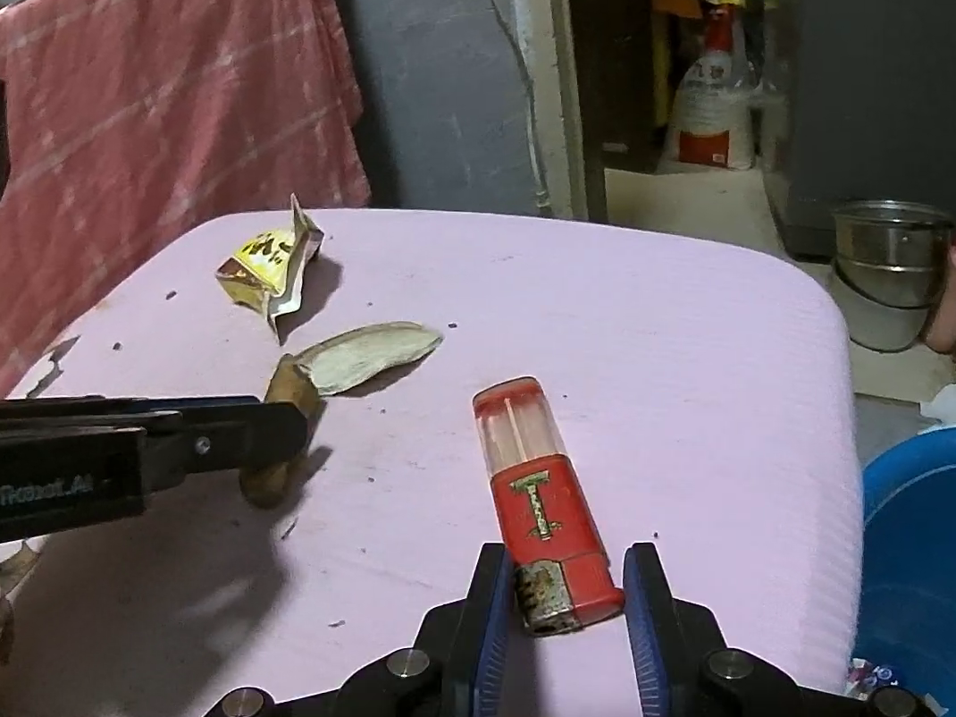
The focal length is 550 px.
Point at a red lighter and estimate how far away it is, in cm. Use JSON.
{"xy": [566, 588], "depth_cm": 11.9}
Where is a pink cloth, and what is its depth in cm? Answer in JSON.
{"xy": [185, 84], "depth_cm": 33.6}
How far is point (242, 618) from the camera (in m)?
0.128
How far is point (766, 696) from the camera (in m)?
0.068
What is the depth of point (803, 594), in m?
0.119
